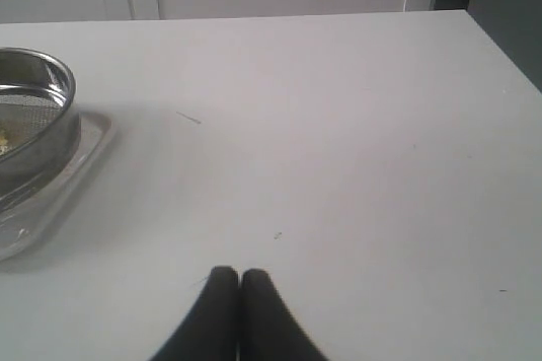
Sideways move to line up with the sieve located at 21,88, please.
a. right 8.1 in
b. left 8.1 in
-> b
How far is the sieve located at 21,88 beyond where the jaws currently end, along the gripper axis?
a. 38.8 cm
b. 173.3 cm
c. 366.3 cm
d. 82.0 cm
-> a
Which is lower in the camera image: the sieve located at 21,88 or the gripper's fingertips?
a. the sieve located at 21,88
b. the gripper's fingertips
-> b
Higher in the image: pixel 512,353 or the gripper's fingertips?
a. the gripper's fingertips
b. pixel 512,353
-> a
